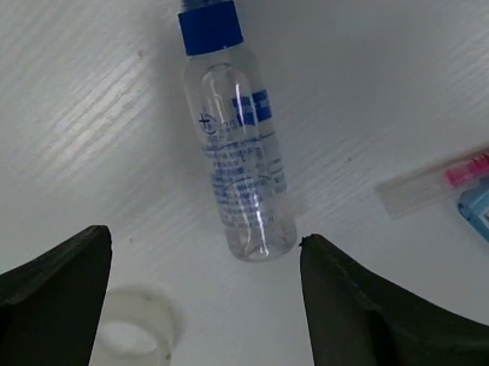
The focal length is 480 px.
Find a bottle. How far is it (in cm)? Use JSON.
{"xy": [225, 89], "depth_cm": 18.6}
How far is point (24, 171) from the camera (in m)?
0.221
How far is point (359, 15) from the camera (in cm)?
19.2
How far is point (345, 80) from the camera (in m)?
0.202
